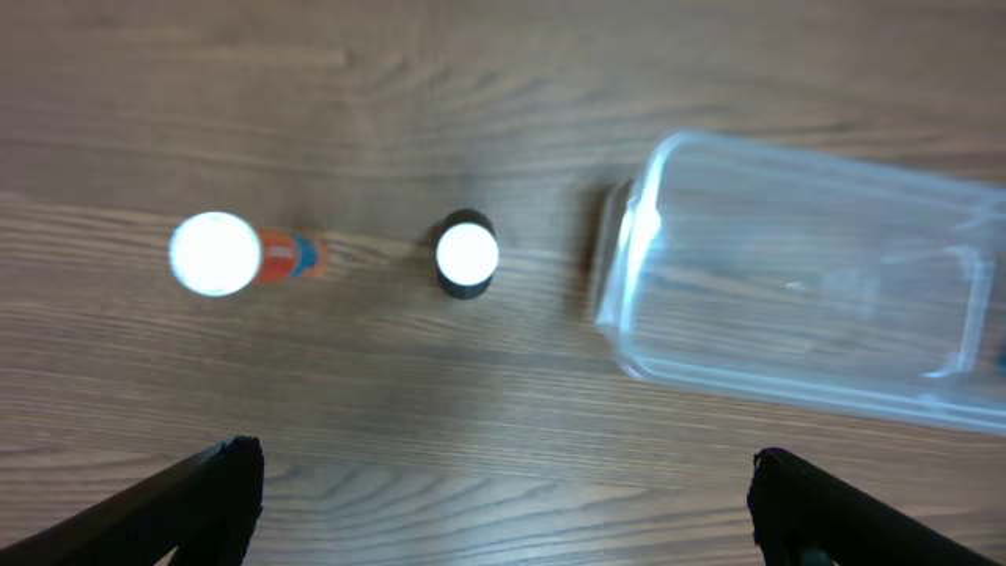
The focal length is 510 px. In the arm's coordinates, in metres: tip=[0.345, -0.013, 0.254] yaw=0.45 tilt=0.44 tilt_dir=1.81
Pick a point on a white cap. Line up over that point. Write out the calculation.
White cap: at (214, 249)
Where the gripper would land: (466, 322)
Offset right in the image ≈ -0.107 m
Offset up in the image ≈ 0.044 m
Image right, in the arm's axes = (cos(yaw), sin(yaw)) = (cos(0.45), sin(0.45)) = (0.900, 0.435)
Image up, in the arm's axes = (-sin(yaw), cos(yaw)) = (-0.435, 0.900)
Move = offset right * image right + offset up * image up = -0.107 * (0.900, 0.435) + 0.044 * (-0.435, 0.900) = (-0.115, -0.007) m
New position = tip + move = (0.345, -0.013) + (-0.115, -0.007) = (0.230, -0.020) m
Length of the move = sqrt((-0.115)^2 + (-0.007)^2) = 0.115 m
Lined up to begin with (within 0.02 m)? 0.115 >= 0.02, so no
